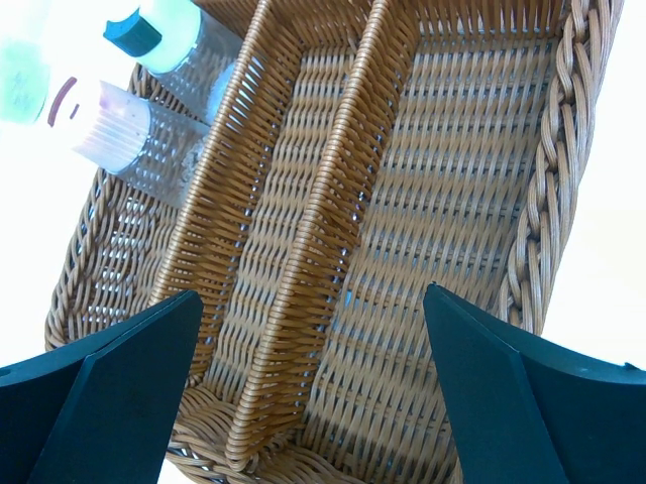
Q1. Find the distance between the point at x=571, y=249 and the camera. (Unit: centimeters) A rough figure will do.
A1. 19 cm

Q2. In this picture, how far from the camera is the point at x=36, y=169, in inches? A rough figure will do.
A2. 18 in

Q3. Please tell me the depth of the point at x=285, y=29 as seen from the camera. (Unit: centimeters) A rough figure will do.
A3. 26 cm

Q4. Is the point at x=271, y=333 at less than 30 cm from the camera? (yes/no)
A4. Yes

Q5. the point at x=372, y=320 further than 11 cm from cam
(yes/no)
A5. Yes

